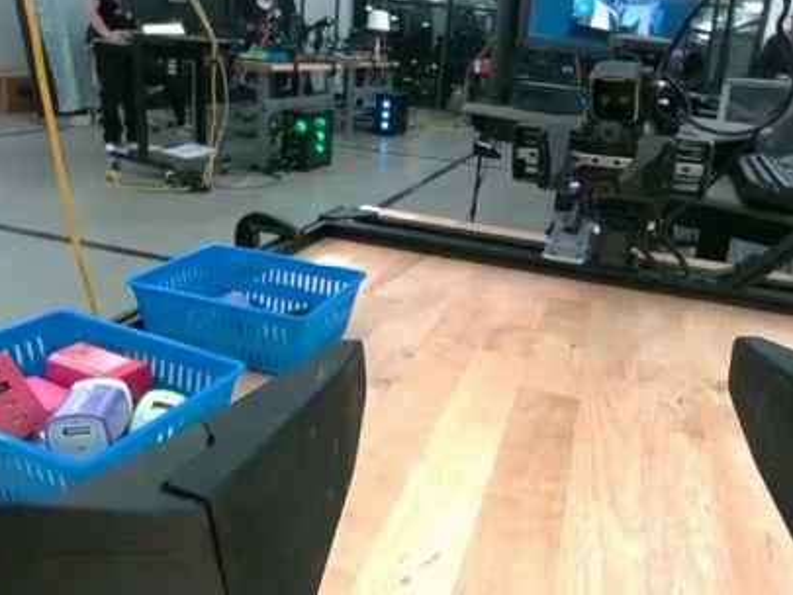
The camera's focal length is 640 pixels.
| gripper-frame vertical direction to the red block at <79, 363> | down |
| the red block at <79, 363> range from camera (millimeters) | 367 |
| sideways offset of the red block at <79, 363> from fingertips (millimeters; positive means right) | -249 |
